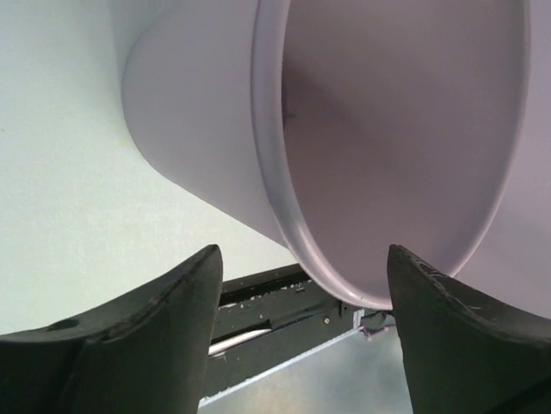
| camera range to the spot at pixel 266,260 (mm) | 497 |
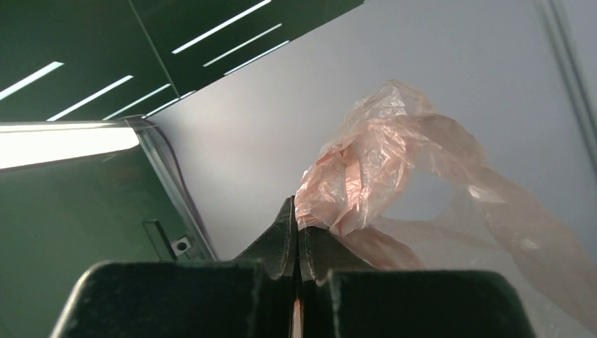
| camera range to the spot at pixel 67,160 (mm) | 554 |
